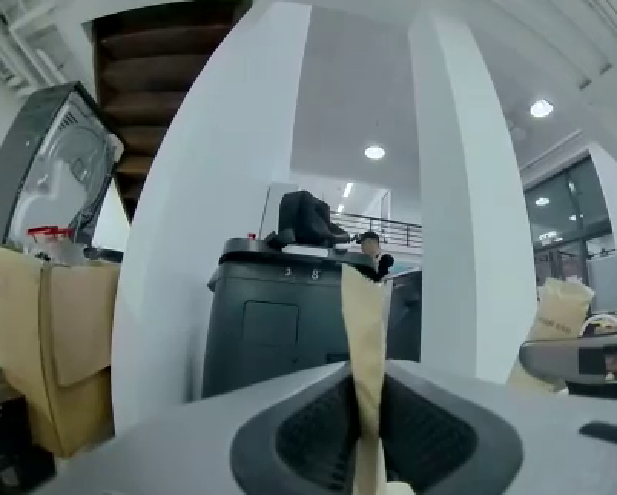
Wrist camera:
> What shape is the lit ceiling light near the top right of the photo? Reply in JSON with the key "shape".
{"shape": "round"}
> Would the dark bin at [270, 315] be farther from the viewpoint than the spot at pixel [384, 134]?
no
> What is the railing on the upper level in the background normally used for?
It is normally used to keep people from falling off the edge.
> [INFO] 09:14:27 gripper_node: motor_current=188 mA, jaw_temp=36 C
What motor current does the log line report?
The log line reports a motor current of 188 mA.
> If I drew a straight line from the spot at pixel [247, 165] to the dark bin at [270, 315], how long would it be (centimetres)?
101
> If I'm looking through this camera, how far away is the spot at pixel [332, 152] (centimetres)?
568
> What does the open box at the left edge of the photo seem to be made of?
It seems to be made of brown cardboard.
